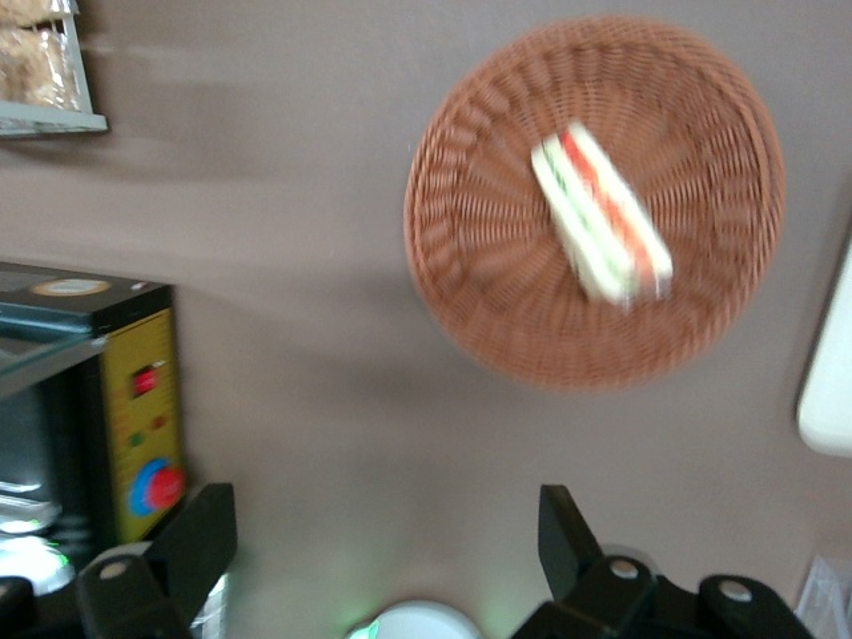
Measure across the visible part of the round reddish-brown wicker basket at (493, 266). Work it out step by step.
Real size ≈ 28.9 cm
Opposite edges: (405, 203), (783, 203)
Apparent size = 783 - 405 = 378 px
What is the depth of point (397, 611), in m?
0.604
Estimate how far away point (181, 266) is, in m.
0.531
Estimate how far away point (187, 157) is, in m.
0.496
